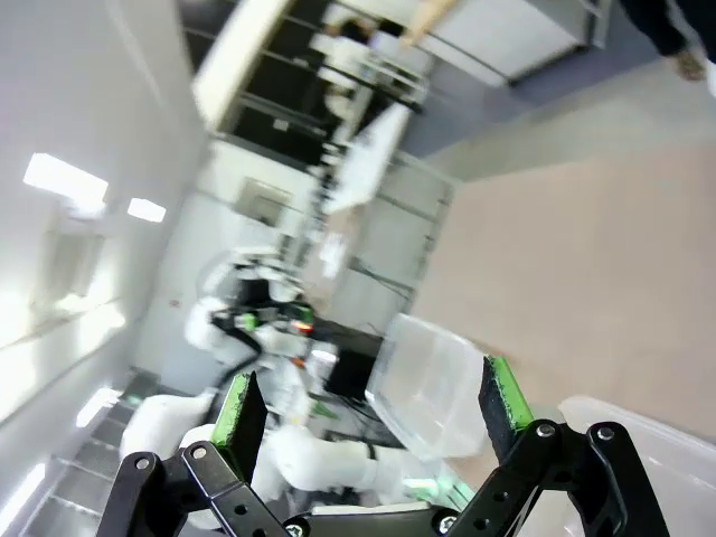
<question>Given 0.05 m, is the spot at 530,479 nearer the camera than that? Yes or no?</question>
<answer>no</answer>
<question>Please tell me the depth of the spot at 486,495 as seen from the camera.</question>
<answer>around 0.08 m</answer>
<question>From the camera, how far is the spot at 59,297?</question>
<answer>around 2.36 m</answer>
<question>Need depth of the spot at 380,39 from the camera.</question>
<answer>around 3.99 m</answer>
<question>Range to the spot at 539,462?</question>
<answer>around 0.09 m</answer>
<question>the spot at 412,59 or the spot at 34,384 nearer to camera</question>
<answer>the spot at 34,384</answer>
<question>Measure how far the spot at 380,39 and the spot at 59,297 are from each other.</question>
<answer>around 4.01 m</answer>
